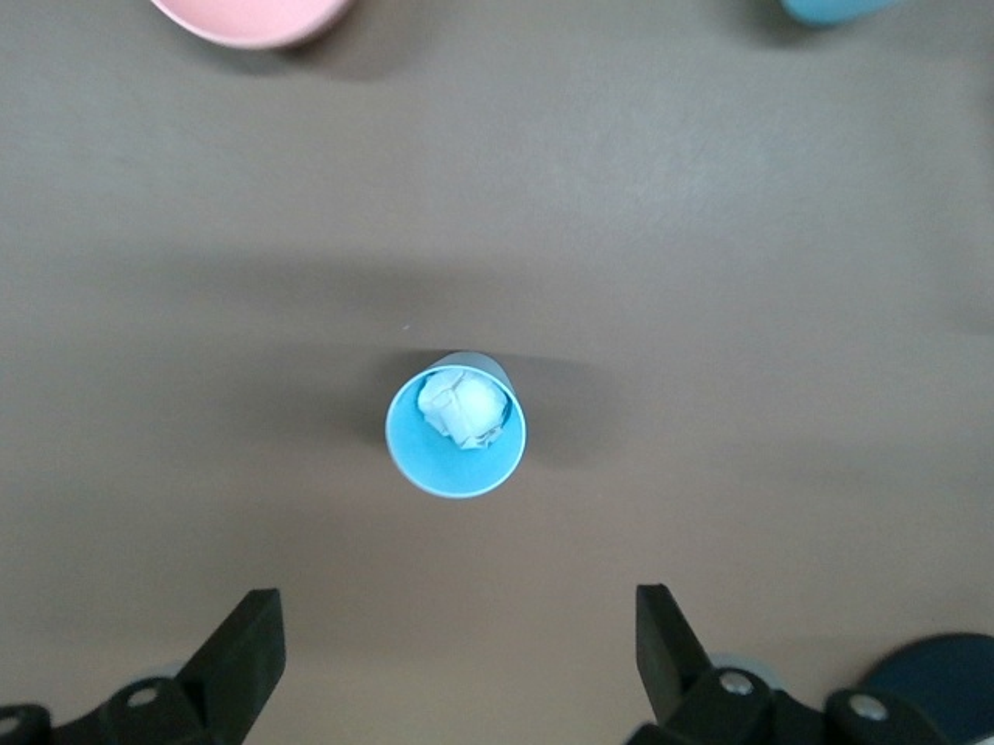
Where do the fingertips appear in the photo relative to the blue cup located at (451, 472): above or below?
below
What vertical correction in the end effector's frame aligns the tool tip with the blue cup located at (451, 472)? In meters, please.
down by 0.02 meters
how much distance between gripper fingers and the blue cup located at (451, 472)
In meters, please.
0.20 meters
